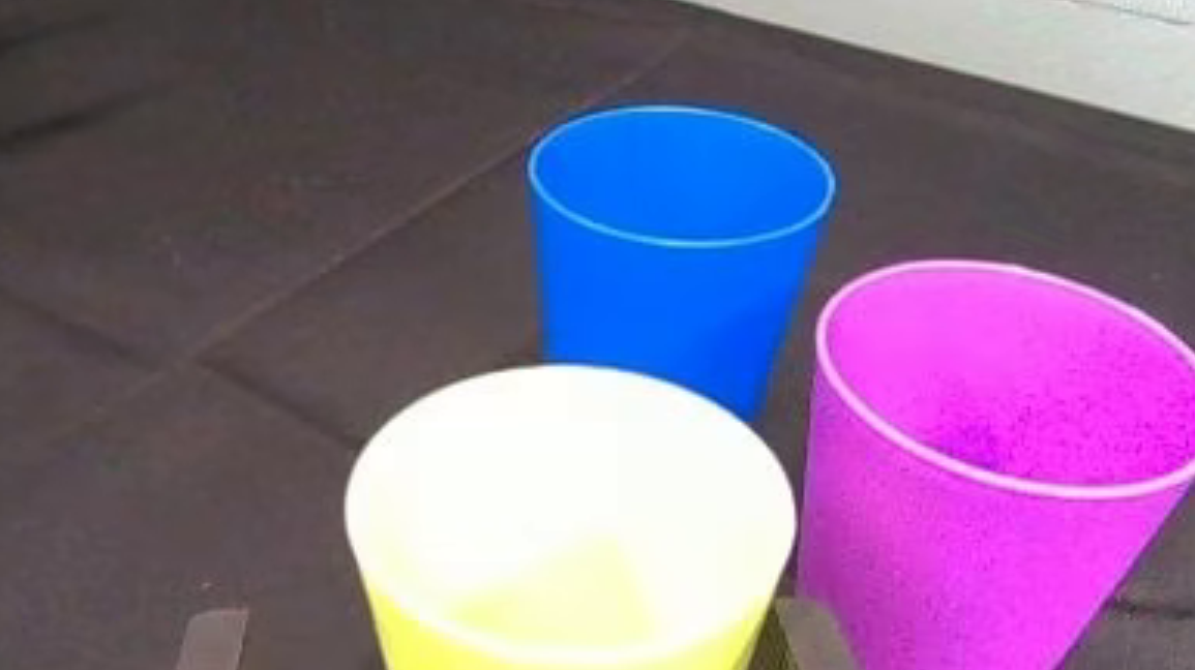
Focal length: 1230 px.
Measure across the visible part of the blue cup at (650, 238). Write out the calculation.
True span ~ 5.8 cm
Opposite edges: (532, 204), (803, 283)
Span in the image = sqrt((803 - 532)**2 + (283 - 204)**2) = 282 px
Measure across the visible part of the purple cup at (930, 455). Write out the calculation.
True span ~ 5.9 cm
Opposite edges: (817, 371), (1113, 590)
Span in the image = sqrt((1113 - 817)**2 + (590 - 371)**2) = 368 px
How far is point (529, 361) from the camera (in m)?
0.345
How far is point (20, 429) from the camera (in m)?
0.321
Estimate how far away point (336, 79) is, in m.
0.501
